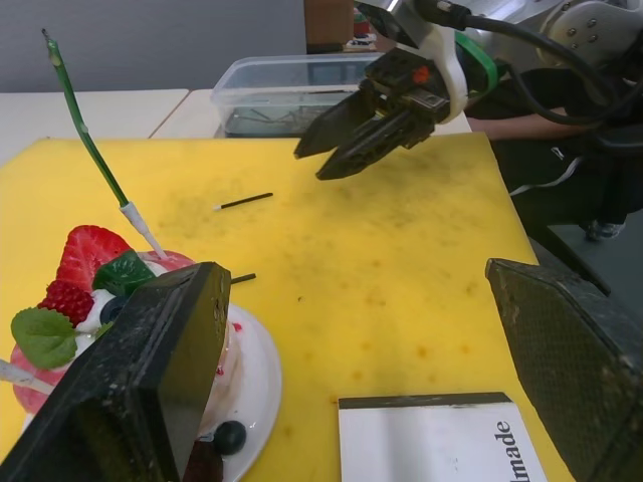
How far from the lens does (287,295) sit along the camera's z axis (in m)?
0.249

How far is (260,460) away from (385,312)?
104mm

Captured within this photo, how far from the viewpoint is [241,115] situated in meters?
0.432

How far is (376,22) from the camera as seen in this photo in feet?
0.824

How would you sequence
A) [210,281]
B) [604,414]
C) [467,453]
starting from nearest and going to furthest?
[604,414] < [210,281] < [467,453]

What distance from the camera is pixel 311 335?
8.86 inches

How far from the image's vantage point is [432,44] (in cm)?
25.1

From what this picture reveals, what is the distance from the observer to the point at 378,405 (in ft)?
0.611

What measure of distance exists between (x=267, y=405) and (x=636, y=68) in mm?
330

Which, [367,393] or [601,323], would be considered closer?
[601,323]

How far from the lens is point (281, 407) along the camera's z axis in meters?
0.194

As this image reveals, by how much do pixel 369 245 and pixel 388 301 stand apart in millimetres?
52

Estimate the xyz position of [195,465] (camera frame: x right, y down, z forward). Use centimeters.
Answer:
(-4.9, 8.8, 15.3)

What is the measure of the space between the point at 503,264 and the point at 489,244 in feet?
0.639

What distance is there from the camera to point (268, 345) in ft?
0.683

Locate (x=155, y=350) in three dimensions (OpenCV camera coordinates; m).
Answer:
(-0.025, 0.017, 0.059)

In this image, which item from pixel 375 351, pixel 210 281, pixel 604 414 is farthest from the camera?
pixel 375 351

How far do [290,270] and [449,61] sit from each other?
0.559 ft

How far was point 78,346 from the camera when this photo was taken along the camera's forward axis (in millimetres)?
131

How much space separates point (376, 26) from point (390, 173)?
12.7 centimetres

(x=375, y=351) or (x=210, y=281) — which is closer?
(x=210, y=281)

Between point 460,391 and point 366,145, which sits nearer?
point 460,391

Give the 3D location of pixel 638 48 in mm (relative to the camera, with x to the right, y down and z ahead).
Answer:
(218, -131, 268)
